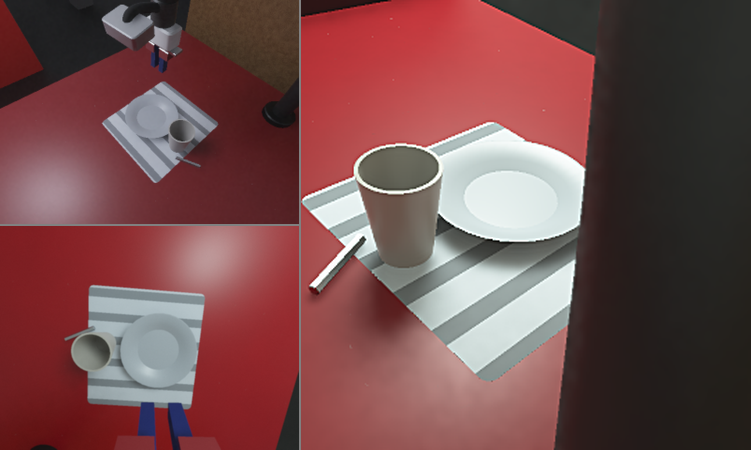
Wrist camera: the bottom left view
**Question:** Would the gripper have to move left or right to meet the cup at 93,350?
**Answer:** Left, that's it.

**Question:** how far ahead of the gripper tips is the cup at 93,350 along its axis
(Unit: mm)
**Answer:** The cup at 93,350 is 182 mm ahead.

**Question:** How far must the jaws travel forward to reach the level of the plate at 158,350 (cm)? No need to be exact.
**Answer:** The plate at 158,350: 20 cm.

